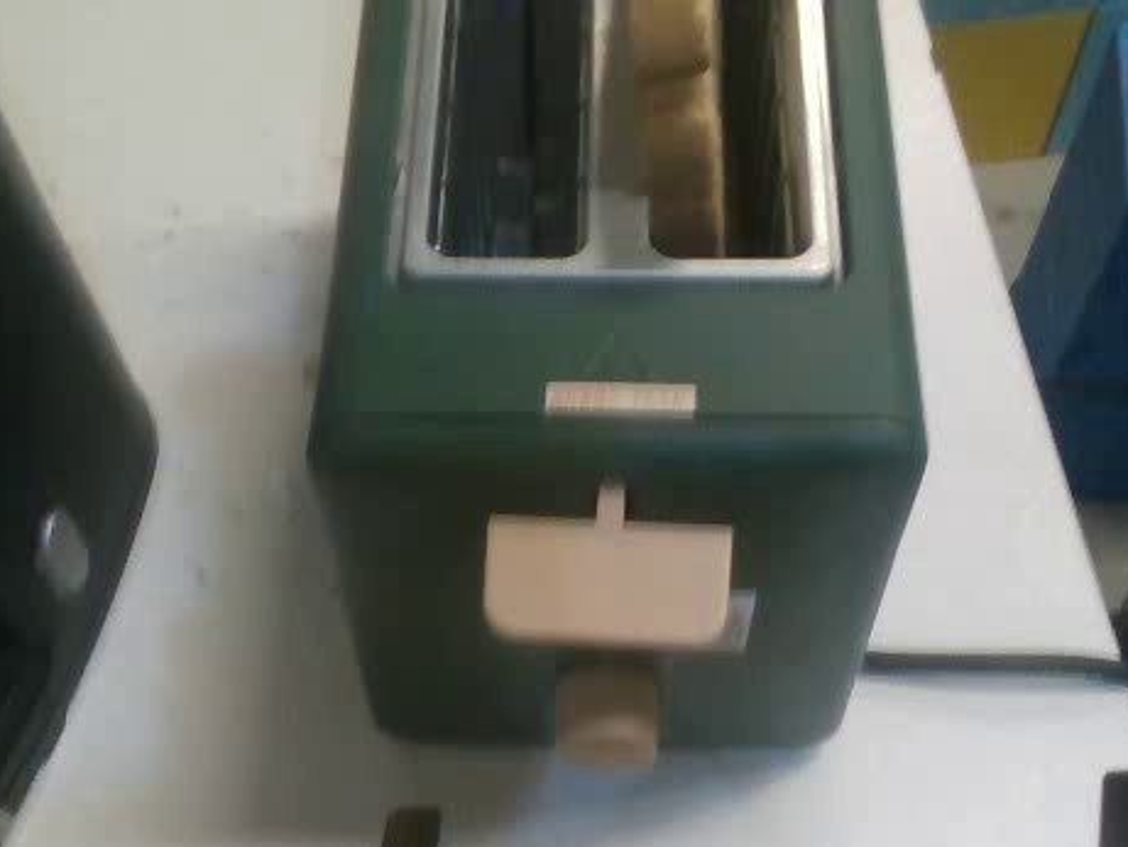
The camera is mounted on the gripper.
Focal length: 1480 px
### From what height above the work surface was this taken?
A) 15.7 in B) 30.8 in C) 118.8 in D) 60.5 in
A)

